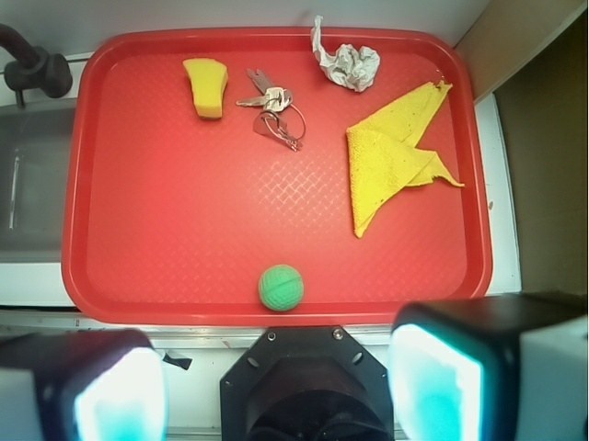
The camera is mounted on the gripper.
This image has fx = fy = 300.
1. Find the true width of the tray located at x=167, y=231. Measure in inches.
16.4 in
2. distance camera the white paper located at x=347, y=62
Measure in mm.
312 mm
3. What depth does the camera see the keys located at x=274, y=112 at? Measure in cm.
31.4 cm
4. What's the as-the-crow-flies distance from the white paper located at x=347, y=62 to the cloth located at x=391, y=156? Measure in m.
0.110 m
